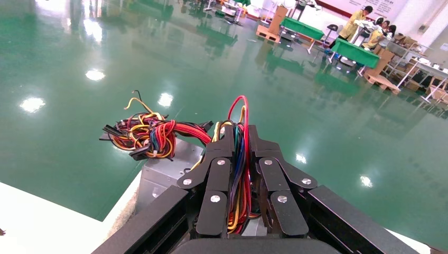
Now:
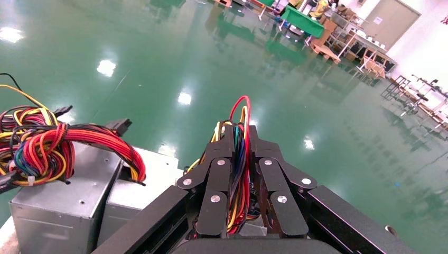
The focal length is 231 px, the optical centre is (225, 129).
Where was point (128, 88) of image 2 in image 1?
[186, 116]
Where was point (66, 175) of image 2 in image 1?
[171, 155]
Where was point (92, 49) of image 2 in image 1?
[158, 83]
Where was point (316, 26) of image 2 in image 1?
[369, 56]
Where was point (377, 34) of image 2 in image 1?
[445, 61]
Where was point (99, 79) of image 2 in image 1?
[163, 108]
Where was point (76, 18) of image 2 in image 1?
[148, 59]
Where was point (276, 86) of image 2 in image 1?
[327, 116]
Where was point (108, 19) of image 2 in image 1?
[172, 59]
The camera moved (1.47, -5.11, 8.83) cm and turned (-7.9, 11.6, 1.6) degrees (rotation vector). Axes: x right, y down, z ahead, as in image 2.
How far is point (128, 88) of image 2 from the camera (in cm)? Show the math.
In image 1: (186, 116)
Lens distortion: small
Without the rotation = (186, 116) rotated by (7.9, -11.6, -1.6) degrees = (133, 84)
Parallax in x = 133 - 128 = 5 px, too small to triangulate
Depth: about 184.3 cm
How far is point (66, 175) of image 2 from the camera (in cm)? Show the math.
In image 1: (171, 155)
Lens distortion: small
Without the rotation = (171, 155) rotated by (7.9, -11.6, -1.6) degrees = (119, 126)
Parallax in x = 119 - 66 = 53 px
Pixels from centre = 119 - 225 = -106 px
Depth = (focal length * move right - pixels from centre * move ahead) / parallax = (231 * 1.47 - (-106) * 8.83) / 53 = (339.57 - (-935.98)) / 53 = 1275.55 / 53 = 24.1 cm
